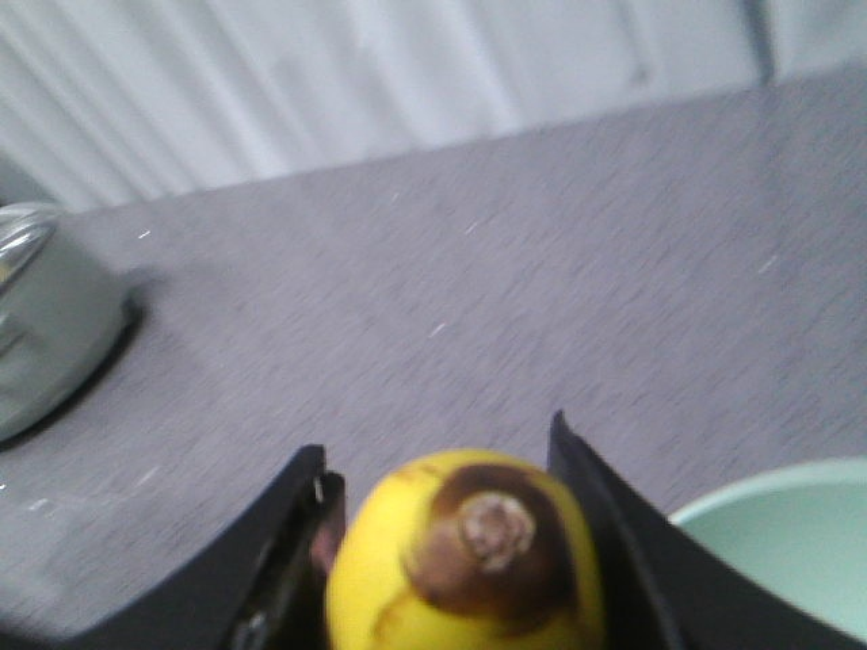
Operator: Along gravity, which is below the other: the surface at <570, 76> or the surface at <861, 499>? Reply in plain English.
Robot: It's the surface at <570, 76>.
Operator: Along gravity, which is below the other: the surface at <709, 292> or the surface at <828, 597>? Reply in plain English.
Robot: It's the surface at <709, 292>.
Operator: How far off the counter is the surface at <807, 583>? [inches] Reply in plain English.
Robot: It's 2.0 inches up.
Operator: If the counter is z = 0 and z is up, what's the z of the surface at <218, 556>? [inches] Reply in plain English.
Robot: It's 10.5 inches up.
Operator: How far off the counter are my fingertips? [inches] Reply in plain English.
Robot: The drop is 9.1 inches.
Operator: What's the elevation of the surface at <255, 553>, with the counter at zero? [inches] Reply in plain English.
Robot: It's 10.5 inches up.
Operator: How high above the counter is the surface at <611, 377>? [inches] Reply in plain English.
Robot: Its height is 0.0 inches.
